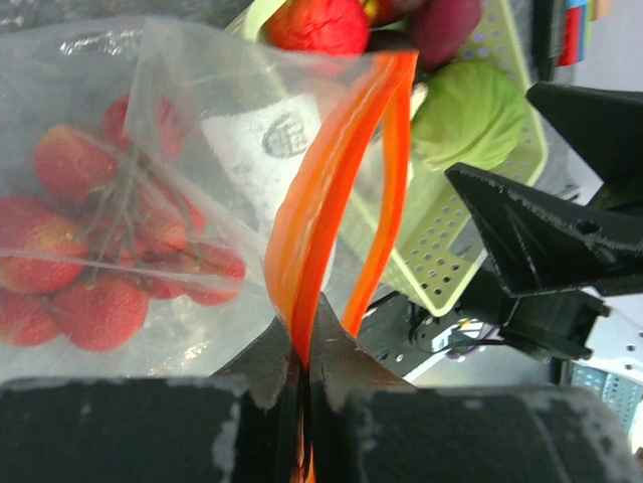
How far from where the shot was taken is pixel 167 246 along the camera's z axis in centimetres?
29.8

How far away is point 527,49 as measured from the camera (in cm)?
52.1

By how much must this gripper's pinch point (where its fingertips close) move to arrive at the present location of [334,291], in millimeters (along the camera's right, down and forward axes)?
(17, 28, 259)

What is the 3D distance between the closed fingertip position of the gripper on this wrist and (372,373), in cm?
7.0

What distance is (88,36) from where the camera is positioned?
0.245 metres

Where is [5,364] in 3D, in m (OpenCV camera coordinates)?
(-0.192, 0.075, 0.258)

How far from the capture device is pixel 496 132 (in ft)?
1.187

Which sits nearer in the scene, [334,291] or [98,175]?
[98,175]

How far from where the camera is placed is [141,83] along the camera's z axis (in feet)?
0.894

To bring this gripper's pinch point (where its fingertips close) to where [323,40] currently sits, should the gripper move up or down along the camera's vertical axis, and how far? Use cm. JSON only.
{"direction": "up", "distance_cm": 14.6}

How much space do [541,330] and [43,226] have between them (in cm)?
44.1

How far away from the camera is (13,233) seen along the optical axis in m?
0.247

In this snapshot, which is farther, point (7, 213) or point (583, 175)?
point (583, 175)

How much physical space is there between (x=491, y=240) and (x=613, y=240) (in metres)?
0.070

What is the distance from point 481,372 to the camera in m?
0.649

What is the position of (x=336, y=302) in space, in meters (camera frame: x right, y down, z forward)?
(0.014, 0.058, 0.414)

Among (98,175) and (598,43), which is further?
(598,43)

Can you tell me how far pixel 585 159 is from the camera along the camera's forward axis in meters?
0.283

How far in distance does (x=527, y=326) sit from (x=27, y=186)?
1.470 feet

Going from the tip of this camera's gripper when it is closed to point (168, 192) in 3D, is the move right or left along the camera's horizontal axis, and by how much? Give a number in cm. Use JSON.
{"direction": "left", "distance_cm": 9.9}

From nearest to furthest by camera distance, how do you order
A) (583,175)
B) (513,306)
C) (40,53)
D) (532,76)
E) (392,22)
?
(40,53)
(392,22)
(513,306)
(532,76)
(583,175)

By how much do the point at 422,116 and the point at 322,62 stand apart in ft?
0.377

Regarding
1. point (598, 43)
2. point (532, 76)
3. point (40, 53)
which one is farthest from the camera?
point (598, 43)

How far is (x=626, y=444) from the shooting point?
0.032 m

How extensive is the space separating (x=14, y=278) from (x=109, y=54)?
145 millimetres

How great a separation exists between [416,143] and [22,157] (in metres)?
0.291

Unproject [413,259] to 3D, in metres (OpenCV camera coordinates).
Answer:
(0.088, 0.017, 0.420)
